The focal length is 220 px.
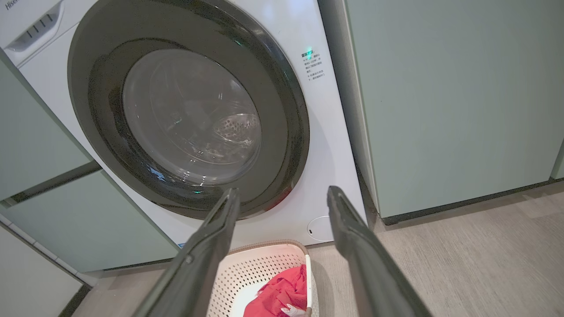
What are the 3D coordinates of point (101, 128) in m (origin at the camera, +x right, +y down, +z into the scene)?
(-0.388, -0.070, 0.454)

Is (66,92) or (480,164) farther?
(480,164)

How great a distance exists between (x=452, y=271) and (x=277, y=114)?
21.59 inches

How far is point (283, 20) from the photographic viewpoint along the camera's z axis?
34.0 cm

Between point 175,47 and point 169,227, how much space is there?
20.70 inches

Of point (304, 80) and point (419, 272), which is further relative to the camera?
point (419, 272)

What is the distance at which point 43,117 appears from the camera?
0.465 metres

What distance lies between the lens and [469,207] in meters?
0.613

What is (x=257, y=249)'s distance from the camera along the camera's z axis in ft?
1.907

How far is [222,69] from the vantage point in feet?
1.288

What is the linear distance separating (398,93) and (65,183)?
872 millimetres

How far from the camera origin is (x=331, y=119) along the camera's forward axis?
43.0 cm

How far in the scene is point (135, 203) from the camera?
0.617m

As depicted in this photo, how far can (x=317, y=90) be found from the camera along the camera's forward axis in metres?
0.398

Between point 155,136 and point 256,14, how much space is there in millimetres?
355

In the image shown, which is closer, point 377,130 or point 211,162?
point 377,130

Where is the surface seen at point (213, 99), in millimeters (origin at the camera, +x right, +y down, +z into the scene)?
(-138, -126, 439)
